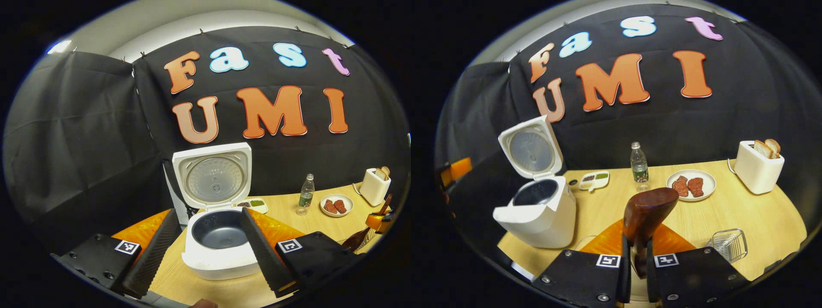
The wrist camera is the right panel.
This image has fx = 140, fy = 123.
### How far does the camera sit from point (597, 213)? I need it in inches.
17.4 inches

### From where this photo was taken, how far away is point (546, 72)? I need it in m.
0.634 metres

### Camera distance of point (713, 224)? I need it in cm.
25.6 centimetres

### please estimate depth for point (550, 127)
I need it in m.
0.403 metres

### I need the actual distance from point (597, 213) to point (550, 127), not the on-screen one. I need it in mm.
365 millimetres

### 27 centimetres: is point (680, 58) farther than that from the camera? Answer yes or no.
yes

